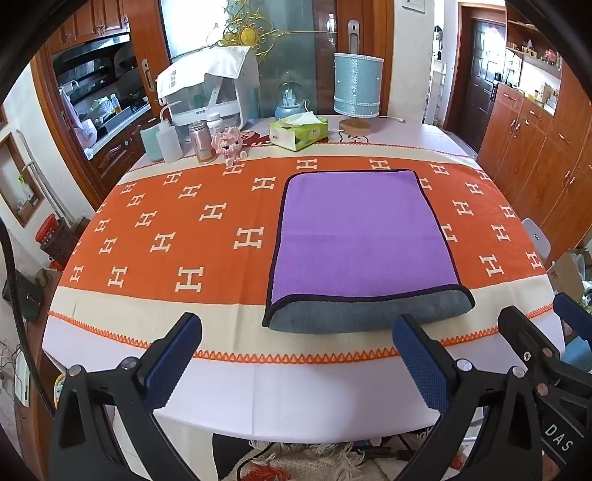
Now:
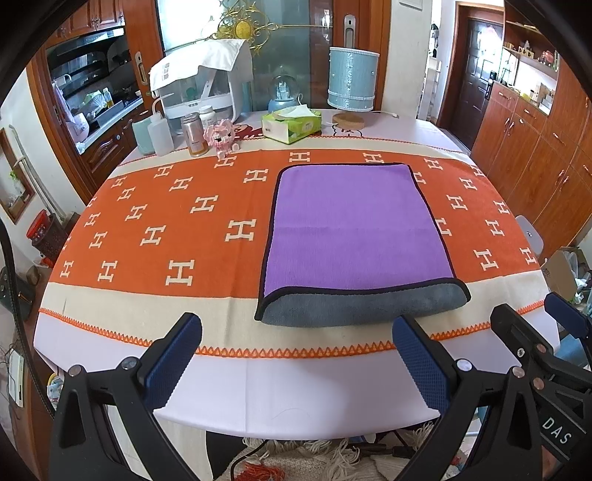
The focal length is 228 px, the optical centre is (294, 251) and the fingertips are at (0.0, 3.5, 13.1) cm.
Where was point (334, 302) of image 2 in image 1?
[340, 309]
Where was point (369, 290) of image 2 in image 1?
[375, 297]
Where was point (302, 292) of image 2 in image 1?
[309, 299]
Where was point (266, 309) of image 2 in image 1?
[274, 316]
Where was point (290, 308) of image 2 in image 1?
[297, 315]
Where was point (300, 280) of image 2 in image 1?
[307, 288]
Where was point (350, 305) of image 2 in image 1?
[357, 312]
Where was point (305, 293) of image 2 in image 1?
[312, 300]
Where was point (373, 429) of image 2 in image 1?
[379, 433]
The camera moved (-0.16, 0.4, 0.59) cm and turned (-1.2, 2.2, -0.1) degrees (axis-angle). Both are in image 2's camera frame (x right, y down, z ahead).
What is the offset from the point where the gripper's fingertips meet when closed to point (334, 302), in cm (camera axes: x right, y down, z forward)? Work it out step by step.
In image 1: (340, 309)
Lens distortion: small
With the camera's turn undone = (340, 309) rotated by (1.2, -2.2, 0.1) degrees = (331, 304)
Disparity in x = 331 - 334 = -3 px, too small to triangulate
Estimated depth ≈ 26.5 cm
Right of the camera ≈ 4.8 cm
Down from the camera ≈ 6.1 cm
From the fingertips = (right, down, depth) - fingertips = (4.8, 6.1, 26.5) - (0.0, 3.5, 13.1) = (4.8, 2.6, 13.4) cm
If I closed now, would that point be between the fingertips? no
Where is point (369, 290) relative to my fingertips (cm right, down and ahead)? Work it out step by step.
In image 1: (375, 297)
Lens distortion: small
With the camera's turn undone = (375, 297) rotated by (1.2, -2.2, 0.1) degrees = (365, 292)
Disparity in x = 365 - 369 = -4 px, too small to triangulate
Estimated depth ≈ 27.9 cm
Right of the camera ≈ 9.6 cm
Down from the camera ≈ 5.1 cm
From the fingertips = (right, down, depth) - fingertips = (9.6, 5.1, 27.9) - (0.0, 3.5, 13.1) = (9.6, 1.6, 14.8) cm
If I closed now, would that point be between the fingertips? no
